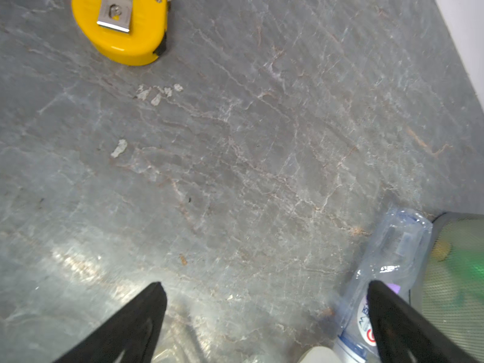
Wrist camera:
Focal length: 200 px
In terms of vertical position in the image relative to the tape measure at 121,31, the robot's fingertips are further down.
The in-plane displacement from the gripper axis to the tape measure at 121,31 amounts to 9.8 centimeters to the left and 11.0 centimeters up.
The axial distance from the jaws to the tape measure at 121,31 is 11.3 centimeters.
